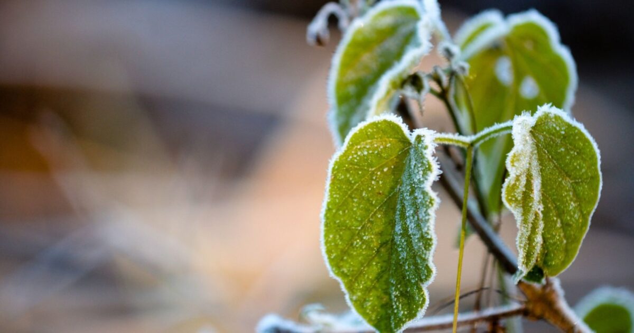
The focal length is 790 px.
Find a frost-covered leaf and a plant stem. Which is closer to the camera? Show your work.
Frost-covered leaf: pixel (510, 82), depth ≈ 22.6 cm
Plant stem: pixel (477, 219), depth ≈ 19.3 cm
Compare the depths: 19.3 < 22.6
Closer: plant stem
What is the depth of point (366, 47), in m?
0.20
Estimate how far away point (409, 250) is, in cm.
15.7
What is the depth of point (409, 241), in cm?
15.7
